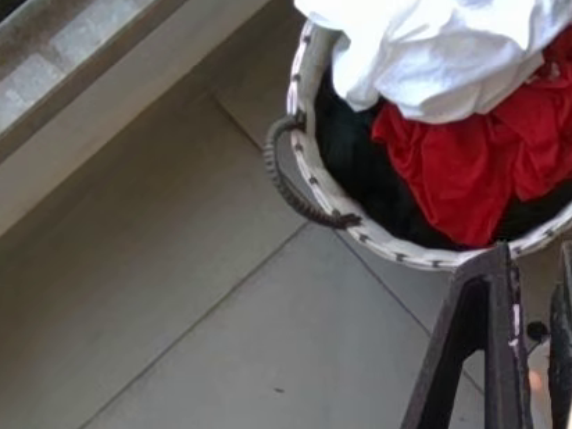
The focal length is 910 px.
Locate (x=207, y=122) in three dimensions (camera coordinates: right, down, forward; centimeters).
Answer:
(-10.3, -12.3, 131.5)

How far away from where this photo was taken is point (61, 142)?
1.18 m

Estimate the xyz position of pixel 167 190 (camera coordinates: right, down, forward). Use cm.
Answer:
(-15.7, -2.9, 130.9)

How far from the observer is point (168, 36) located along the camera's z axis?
115.0 centimetres

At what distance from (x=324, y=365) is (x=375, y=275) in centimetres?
14.2

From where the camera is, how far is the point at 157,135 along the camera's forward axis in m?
1.32

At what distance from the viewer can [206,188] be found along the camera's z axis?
4.269ft

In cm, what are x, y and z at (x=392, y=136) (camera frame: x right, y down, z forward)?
(10.9, -7.9, 94.2)

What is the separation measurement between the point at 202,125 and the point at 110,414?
0.41 meters

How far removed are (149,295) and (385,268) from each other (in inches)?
12.73

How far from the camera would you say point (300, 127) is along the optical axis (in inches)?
37.80

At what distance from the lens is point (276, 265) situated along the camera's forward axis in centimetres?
126.9

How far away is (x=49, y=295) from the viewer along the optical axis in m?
1.31

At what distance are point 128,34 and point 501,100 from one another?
0.43m

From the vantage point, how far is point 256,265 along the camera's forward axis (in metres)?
1.27

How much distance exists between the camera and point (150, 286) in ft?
4.24
